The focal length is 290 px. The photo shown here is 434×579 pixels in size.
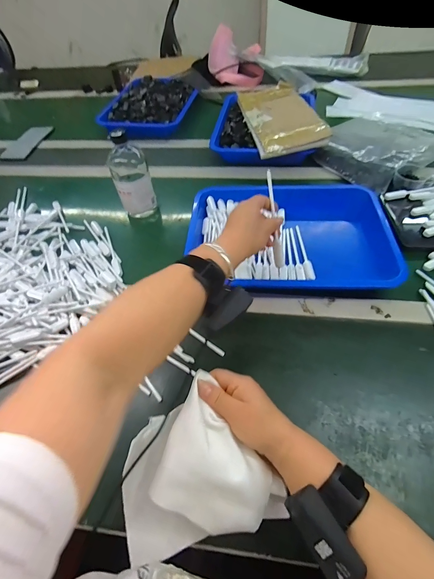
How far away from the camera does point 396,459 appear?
341 mm

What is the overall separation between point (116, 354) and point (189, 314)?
9.5 cm

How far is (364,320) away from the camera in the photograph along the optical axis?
45.0 centimetres

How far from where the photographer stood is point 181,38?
1.937 metres

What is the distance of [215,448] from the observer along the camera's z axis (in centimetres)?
29.4

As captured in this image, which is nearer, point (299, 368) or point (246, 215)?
point (246, 215)

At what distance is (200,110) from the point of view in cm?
98.2

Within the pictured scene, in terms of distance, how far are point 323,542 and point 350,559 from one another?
0.082 ft

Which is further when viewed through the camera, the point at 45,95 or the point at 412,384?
the point at 45,95

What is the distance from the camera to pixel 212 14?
1871 mm

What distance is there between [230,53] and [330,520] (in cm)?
138.3

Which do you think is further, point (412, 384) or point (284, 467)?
point (412, 384)

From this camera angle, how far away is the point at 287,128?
70.0cm

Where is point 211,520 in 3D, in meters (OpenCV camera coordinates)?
(-0.006, 0.233, 0.290)

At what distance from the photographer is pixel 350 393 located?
0.394m

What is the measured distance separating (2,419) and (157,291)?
6.02 inches

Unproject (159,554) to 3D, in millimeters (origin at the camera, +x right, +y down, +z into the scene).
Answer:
(-61, 279, 302)

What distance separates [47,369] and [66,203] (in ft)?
2.102

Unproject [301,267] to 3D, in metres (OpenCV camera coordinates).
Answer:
(0.152, -0.039, 0.514)

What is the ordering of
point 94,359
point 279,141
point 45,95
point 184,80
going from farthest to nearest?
point 45,95 > point 184,80 > point 279,141 > point 94,359

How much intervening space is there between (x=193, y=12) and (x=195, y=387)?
2.446 meters

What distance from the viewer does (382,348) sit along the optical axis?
423mm

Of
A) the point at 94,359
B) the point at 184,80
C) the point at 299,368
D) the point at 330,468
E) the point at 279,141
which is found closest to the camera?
the point at 94,359
